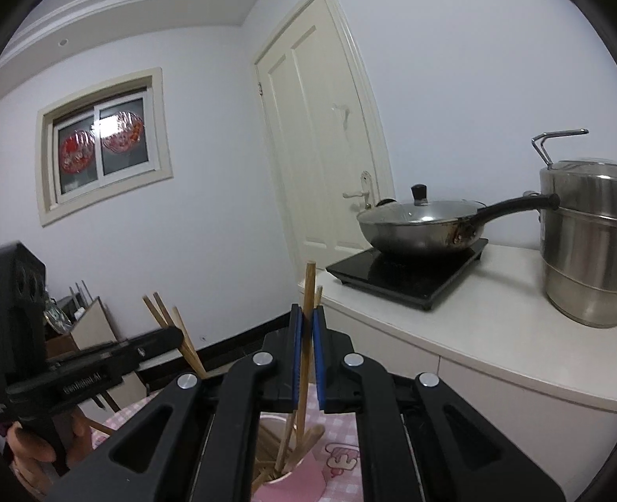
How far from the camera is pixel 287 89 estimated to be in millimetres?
1181

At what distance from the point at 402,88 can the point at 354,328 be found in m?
0.768

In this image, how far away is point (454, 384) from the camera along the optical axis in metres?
0.270

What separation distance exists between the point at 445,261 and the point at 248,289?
1409mm

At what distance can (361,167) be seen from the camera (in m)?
0.952

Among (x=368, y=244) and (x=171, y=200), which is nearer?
(x=368, y=244)

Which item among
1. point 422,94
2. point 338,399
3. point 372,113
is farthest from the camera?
point 372,113

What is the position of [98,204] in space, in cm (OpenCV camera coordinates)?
(-129.8, -29.2, 106.9)

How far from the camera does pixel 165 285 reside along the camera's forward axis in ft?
4.443

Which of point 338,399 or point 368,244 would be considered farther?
point 368,244

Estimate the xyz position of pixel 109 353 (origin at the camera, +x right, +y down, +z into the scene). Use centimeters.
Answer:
(-11.7, 6.1, 9.8)

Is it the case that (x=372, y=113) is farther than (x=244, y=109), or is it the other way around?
(x=244, y=109)

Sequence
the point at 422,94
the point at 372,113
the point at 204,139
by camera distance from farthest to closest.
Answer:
the point at 204,139
the point at 372,113
the point at 422,94

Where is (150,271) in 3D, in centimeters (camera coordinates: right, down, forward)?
(-98.9, 12.8, 129.6)

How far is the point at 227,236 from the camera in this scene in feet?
5.030

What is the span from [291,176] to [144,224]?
0.968 metres

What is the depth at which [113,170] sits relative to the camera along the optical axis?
1.144 m

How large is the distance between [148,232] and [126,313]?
0.555 m

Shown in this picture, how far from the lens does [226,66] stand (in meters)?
1.327

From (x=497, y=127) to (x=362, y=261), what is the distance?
54.5 centimetres

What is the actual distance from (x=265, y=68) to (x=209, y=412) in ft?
5.813

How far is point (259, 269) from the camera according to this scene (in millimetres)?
1674

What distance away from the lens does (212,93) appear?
132.7cm
